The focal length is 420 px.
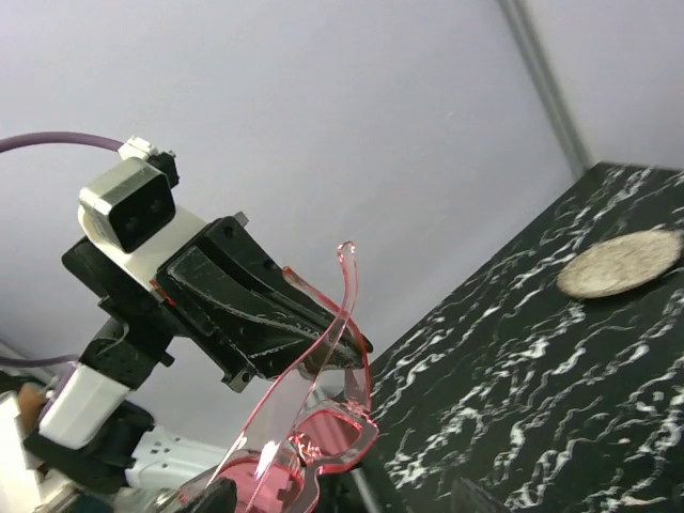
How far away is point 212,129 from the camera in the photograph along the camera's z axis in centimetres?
60.1

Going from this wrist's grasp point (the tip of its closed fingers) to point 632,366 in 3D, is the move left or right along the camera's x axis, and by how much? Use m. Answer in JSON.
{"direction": "right", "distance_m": 0.308}

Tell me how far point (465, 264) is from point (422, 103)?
28.3cm

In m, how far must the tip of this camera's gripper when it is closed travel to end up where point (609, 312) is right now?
0.460

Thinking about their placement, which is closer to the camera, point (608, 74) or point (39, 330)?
point (39, 330)

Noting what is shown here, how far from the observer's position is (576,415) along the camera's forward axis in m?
0.065

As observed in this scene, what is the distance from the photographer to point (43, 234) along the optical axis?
54.3 cm

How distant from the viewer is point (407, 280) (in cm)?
72.7

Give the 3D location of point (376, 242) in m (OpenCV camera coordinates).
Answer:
(0.052, -0.033, 0.722)

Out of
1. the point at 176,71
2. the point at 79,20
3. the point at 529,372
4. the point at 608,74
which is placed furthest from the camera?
the point at 608,74

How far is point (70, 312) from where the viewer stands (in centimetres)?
59.2

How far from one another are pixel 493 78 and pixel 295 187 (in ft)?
1.371

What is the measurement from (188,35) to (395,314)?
0.520 meters

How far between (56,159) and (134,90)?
0.132 m

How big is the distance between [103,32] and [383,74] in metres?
0.397

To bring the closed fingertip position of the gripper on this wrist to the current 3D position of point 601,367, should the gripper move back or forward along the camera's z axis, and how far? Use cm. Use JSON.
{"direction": "forward", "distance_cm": 31.0}

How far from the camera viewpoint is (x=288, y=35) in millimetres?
607

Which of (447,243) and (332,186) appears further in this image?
(447,243)

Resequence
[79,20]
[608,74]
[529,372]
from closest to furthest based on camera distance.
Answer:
[529,372] → [79,20] → [608,74]

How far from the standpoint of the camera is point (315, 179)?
0.669 meters

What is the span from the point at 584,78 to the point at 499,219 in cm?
27.0

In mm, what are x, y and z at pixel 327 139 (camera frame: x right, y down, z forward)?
(-29, -191, 657)

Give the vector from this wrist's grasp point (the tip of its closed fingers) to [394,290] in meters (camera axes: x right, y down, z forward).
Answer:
(0.086, 0.031, 0.577)

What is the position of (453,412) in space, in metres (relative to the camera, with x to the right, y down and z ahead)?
(0.137, 0.192, 0.530)

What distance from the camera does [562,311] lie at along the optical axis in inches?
20.47

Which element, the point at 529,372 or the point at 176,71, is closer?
the point at 529,372

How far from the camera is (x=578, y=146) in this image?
69.5 centimetres
